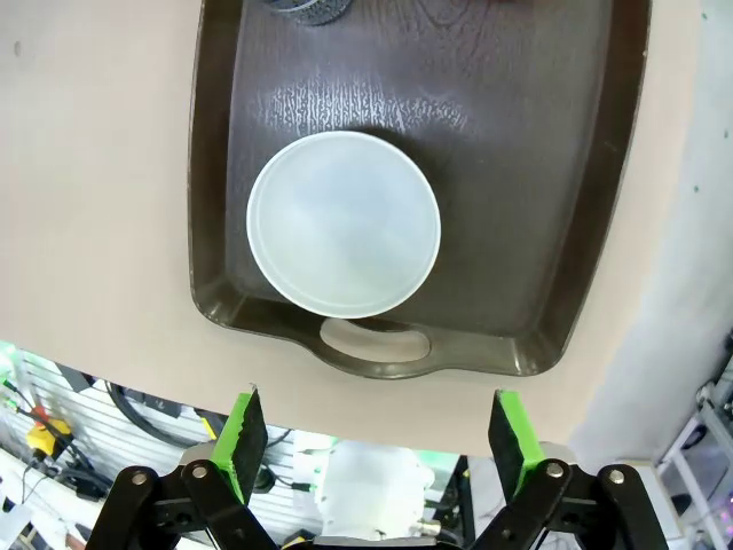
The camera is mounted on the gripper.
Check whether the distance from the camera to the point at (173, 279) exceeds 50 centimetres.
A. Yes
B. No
B
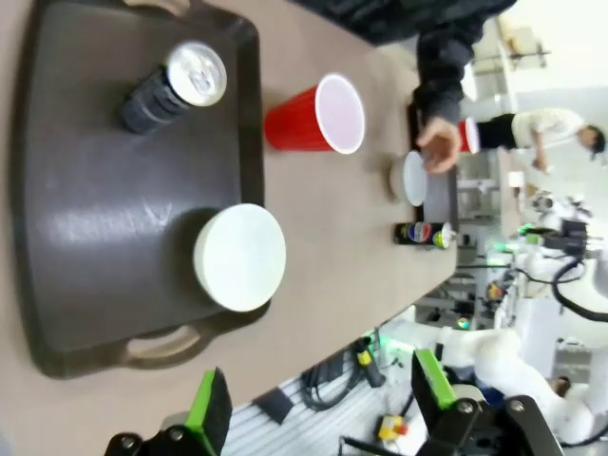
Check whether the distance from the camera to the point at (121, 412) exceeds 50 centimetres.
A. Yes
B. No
B
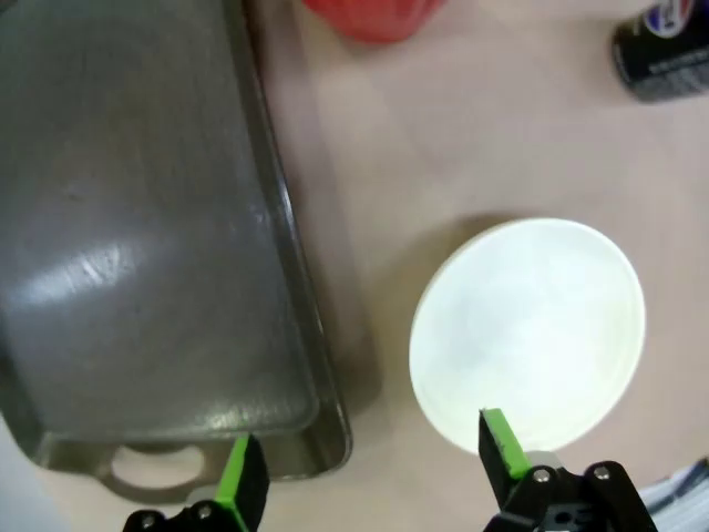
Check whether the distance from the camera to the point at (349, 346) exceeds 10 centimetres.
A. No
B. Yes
B
